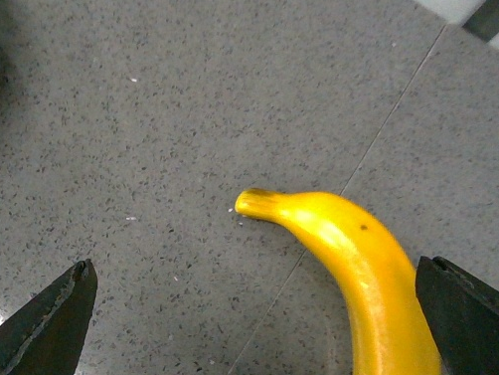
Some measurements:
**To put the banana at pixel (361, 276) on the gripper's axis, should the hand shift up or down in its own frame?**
Down

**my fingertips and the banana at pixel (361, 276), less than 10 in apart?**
Yep

